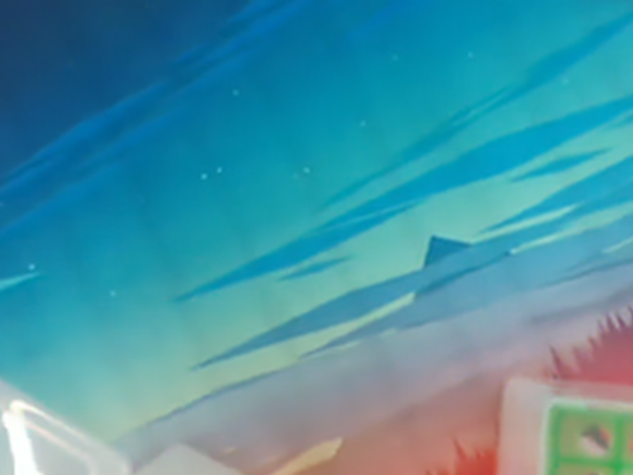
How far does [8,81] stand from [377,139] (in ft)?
0.605

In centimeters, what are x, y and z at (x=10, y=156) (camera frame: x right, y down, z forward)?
(-15.1, -4.0, 54.6)

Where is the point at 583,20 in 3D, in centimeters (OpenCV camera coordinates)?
(13.2, -10.7, 54.2)

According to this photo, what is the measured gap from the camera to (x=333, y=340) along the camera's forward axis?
0.542 meters

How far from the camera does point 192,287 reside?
1.784 ft

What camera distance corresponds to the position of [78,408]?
1.783 feet

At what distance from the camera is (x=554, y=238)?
0.541 meters

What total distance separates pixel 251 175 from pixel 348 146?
0.165 feet

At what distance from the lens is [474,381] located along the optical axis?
540mm

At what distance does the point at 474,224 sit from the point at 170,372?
0.167 meters

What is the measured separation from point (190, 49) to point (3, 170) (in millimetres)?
110

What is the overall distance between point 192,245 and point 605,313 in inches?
8.16

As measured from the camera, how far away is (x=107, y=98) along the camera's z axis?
54.6 centimetres

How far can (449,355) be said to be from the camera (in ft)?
1.774

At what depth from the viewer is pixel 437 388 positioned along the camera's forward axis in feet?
1.774

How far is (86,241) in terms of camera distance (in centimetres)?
54.5

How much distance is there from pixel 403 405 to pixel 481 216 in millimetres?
102

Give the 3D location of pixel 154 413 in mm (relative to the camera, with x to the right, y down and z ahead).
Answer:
(-81, 87, 543)
